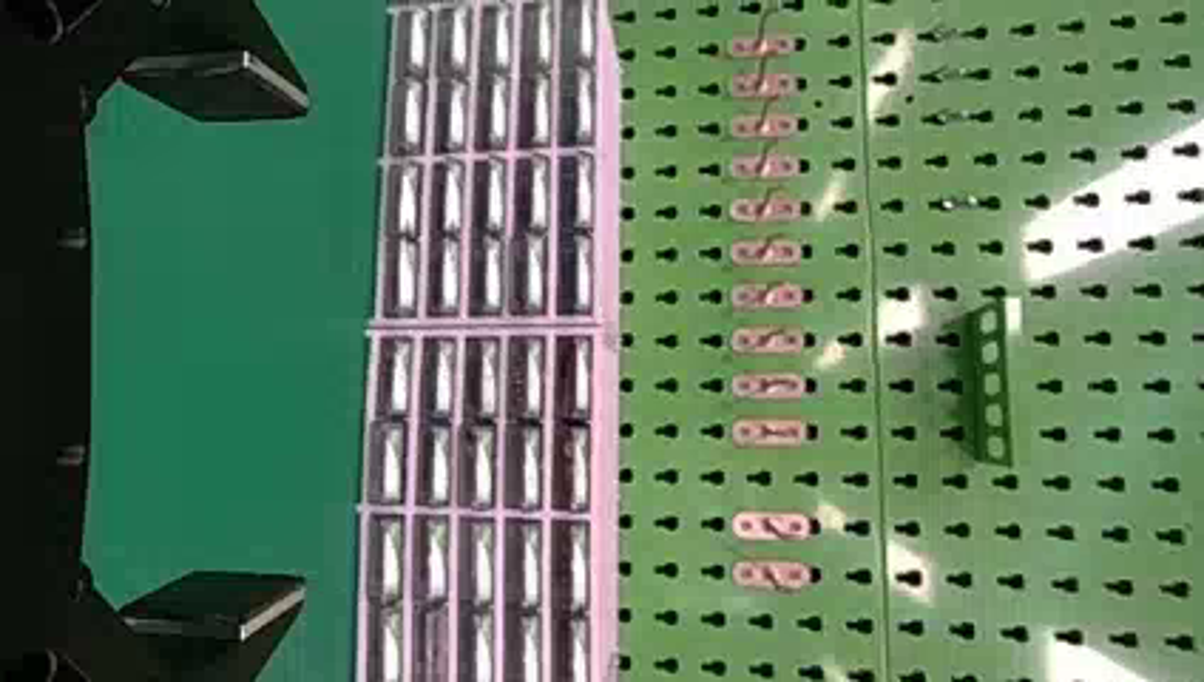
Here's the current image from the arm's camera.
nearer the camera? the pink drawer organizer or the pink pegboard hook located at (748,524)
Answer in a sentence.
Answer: Of the pink drawer organizer and the pink pegboard hook located at (748,524), the one in front from the camera's view is the pink drawer organizer.
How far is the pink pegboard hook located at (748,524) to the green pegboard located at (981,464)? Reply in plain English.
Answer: Straight-line distance, the pink pegboard hook located at (748,524) to the green pegboard located at (981,464): 248 mm.
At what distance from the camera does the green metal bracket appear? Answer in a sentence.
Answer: The depth at the green metal bracket is 617 mm.
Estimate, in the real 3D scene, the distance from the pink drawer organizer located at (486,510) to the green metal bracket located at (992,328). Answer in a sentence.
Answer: The segment joining the pink drawer organizer located at (486,510) and the green metal bracket located at (992,328) has a length of 528 mm.
